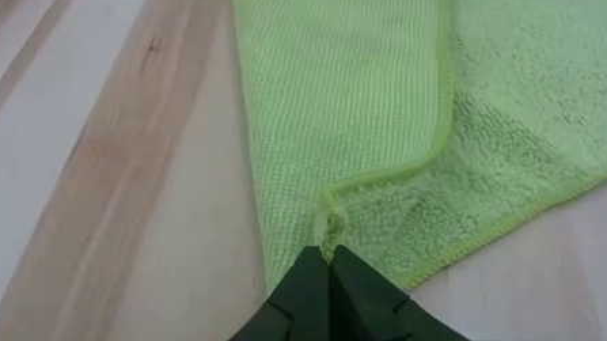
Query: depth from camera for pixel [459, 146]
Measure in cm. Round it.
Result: ~16 cm
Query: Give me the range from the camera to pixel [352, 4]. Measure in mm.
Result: ~204 mm
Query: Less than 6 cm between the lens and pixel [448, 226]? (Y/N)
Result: N
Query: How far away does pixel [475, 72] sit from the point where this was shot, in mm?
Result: ~187 mm
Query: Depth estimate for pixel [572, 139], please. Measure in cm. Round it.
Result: ~17 cm
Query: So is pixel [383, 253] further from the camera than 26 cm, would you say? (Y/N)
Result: N
